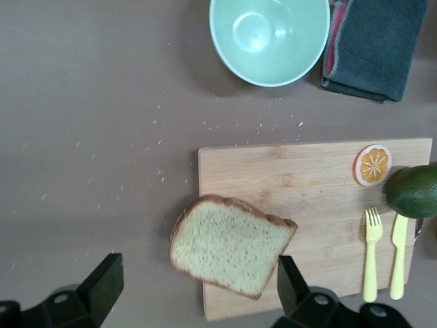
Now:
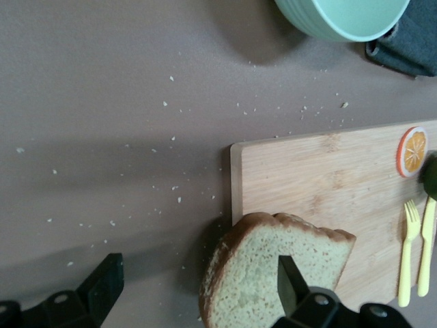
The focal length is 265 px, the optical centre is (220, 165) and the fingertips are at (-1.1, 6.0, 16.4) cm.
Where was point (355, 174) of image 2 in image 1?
[305, 178]
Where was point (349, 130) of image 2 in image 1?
[298, 144]
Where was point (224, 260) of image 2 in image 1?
[181, 219]
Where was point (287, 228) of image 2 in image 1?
[229, 207]
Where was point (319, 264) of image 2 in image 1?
[259, 239]
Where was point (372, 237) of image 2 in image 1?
[328, 232]
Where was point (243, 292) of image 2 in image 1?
[197, 244]
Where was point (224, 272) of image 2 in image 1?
[180, 227]
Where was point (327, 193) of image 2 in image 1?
[276, 189]
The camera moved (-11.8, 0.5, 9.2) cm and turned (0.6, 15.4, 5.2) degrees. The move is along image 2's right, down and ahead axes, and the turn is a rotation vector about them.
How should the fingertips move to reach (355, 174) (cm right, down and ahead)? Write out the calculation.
In image 1: (305, 178)
Lens distortion: small
Without the rotation = (305, 178) rotated by (-0.6, -15.4, -5.2) degrees = (232, 176)
Disparity in x = 232 − 355 = -123 px
Pixels from centre = 232 − 220 = 12 px
Depth = (focal length × move right − pixels from centre × move ahead) ÷ disparity = (265 × (-11.8) − 12 × 9.2) ÷ (-123) = (-3127 − 110.4) ÷ (-123) = -3237.4 ÷ (-123) = 26.3 cm
Right of the camera = (x − centre x) × depth ÷ focal length = (355 − 220) × 26.3 ÷ 265 = 13.4 cm
Down from the camera = (y − centre y) × depth ÷ focal length = (174 − 165) × 26.3 ÷ 265 = 0.9 cm
From the fingertips = (right, down, depth) − fingertips = (13.4, 0.9, 26.3) − (-1.1, 6.0, 16.4) = (14.5, -5.1, 9.9) cm
Between the fingers? no
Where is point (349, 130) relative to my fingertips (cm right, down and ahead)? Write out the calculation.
In image 1: (298, 144)
Lens distortion: small
Without the rotation = (298, 144) rotated by (-0.6, -15.4, -5.2) degrees = (223, 144)
Disparity in x = 223 − 349 = -126 px
Pixels from centre = 223 − 220 = 3 px
Depth = (focal length × move right − pixels from centre × move ahead) ÷ disparity = (265 × (-11.8) − 3 × 9.2) ÷ (-126) = (-3127 − 27.6) ÷ (-126) = -3154.6 ÷ (-126) = 25.0 cm
Right of the camera ≈ 12.4 cm
Down from the camera ≈ -3.3 cm
From the fingertips = (right, down, depth) − fingertips = (12.4, -3.3, 25.0) − (-1.1, 6.0, 16.4) = (13.5, -9.3, 8.6) cm
Between the fingers? no
